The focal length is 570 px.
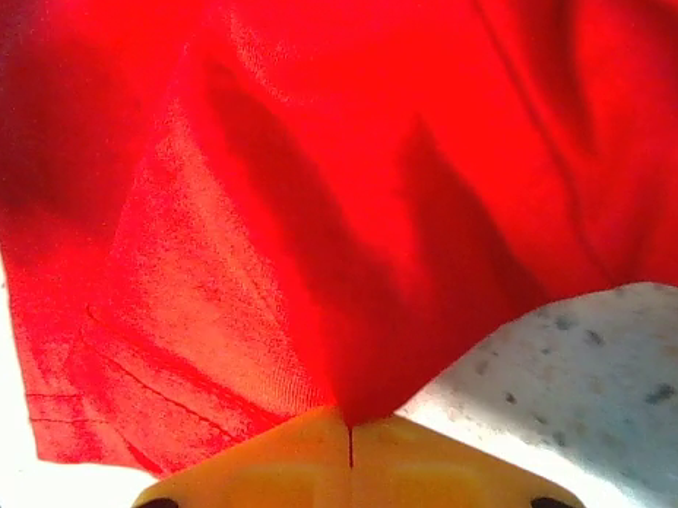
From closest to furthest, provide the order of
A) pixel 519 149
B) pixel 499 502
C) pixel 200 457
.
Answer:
1. pixel 499 502
2. pixel 519 149
3. pixel 200 457

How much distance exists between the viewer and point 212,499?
0.214ft

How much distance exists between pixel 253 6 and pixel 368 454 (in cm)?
7.6

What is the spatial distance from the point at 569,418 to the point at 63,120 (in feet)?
0.42

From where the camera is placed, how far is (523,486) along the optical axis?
0.07 meters

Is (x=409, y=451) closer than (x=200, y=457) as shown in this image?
Yes

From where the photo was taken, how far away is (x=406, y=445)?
0.253 feet

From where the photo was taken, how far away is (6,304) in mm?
170

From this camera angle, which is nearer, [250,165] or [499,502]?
[499,502]

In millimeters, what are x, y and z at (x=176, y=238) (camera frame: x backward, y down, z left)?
(-121, -3, 34)

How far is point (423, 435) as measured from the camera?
80 mm

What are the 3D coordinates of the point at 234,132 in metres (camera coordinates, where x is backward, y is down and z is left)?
(-0.107, -0.023, 0.020)

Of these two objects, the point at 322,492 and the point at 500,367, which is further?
the point at 500,367

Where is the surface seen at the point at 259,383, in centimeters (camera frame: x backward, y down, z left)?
(-12.1, 2.7, 1.7)

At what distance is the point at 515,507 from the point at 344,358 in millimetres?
47

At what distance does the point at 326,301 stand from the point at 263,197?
23mm

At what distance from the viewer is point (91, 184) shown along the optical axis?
0.453 feet

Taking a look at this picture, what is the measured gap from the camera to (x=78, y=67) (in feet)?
0.42

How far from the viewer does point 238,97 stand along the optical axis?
0.346 feet

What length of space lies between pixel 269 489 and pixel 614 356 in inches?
2.18

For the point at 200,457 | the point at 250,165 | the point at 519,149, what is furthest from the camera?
the point at 200,457

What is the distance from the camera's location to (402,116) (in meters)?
0.09

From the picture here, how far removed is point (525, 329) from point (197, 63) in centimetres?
7.7
